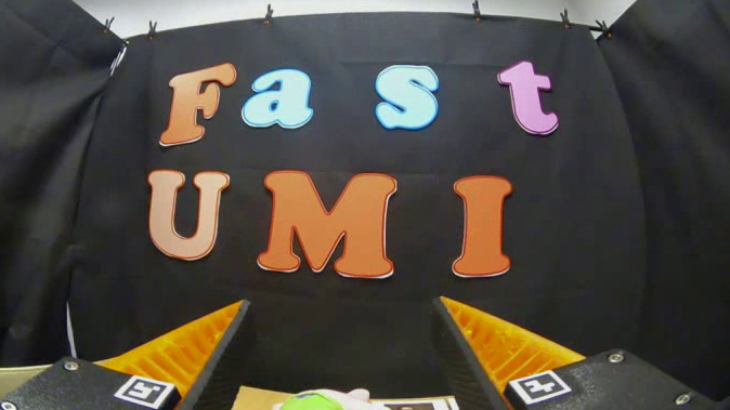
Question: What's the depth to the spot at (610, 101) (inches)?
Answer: 38.6 in

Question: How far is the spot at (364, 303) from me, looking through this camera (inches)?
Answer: 34.1 in

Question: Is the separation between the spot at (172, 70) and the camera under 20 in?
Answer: no

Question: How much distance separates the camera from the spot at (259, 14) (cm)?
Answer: 152.5 cm

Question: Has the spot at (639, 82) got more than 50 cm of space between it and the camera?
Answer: yes

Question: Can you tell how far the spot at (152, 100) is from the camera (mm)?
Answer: 1067 mm

